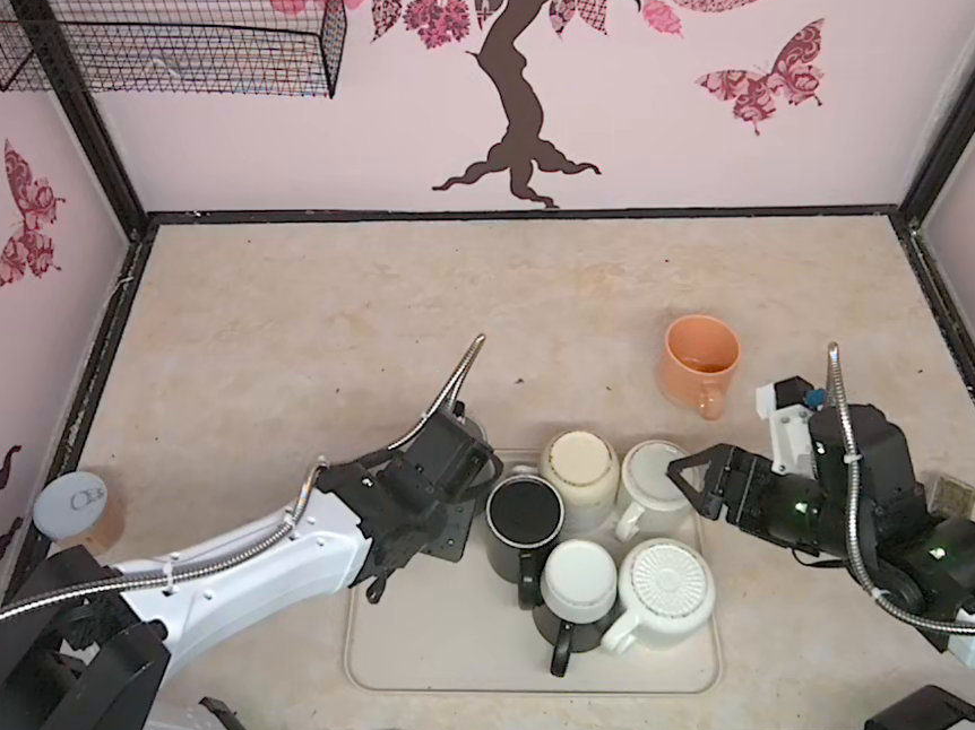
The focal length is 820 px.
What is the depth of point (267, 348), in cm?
109.2
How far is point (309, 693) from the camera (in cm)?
81.8
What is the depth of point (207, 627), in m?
0.493
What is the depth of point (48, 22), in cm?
97.9
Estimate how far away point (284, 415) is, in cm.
102.3
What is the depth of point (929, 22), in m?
1.075
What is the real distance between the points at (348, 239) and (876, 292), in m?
0.755
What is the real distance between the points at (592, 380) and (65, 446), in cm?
68.0
